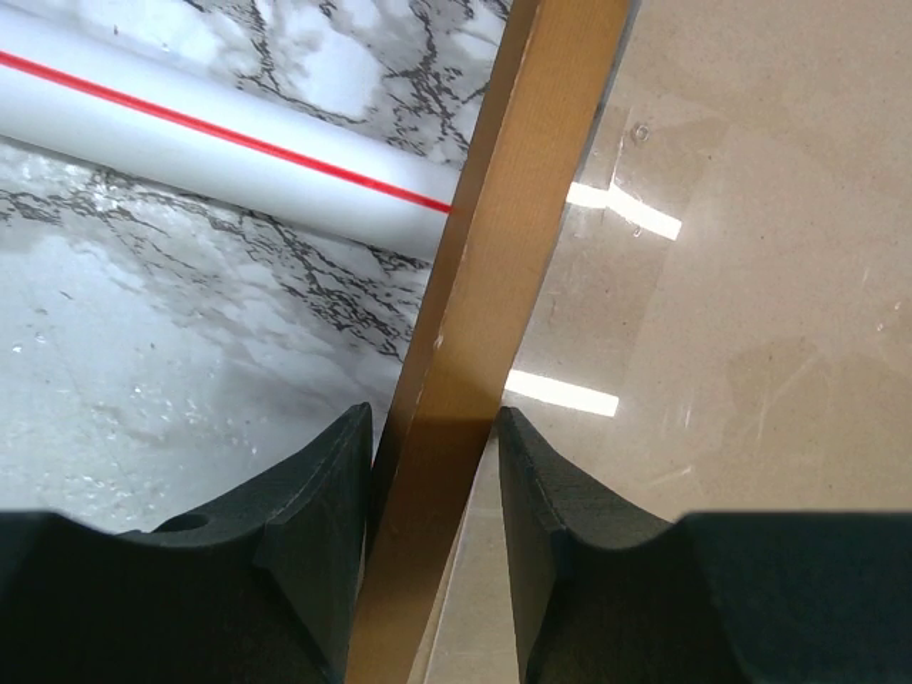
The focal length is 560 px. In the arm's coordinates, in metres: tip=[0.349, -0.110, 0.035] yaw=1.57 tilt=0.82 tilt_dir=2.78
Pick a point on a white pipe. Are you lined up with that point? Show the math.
White pipe: pixel (49, 63)
Going straight down, the gripper lands at: (435, 419)
Gap right in the image ≈ -0.080 m
Gap up in the image ≈ 0.078 m
Image right, in the arm's axes = (cos(yaw), sin(yaw)) = (cos(1.57), sin(1.57)) = (0.001, 1.000)
Image up, in the arm's axes = (-sin(yaw), cos(yaw)) = (-1.000, 0.001)
Move = gap right × image right + gap up × image up = -0.080 × (0.001, 1.000) + 0.078 × (-1.000, 0.001) = (-0.078, -0.080) m
Goal = tip + move = (0.349, -0.110) + (-0.078, -0.080) = (0.271, -0.190) m
Length of the move = √((-0.078)² + (-0.080)²) = 0.112 m
Lined up (within 0.02 m)? 0.112 ≥ 0.02, so no
